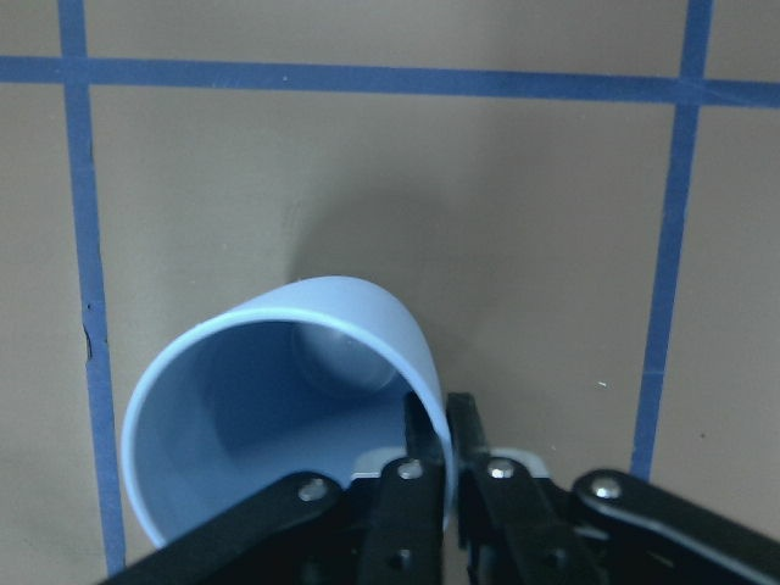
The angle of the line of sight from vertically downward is 13 degrees.
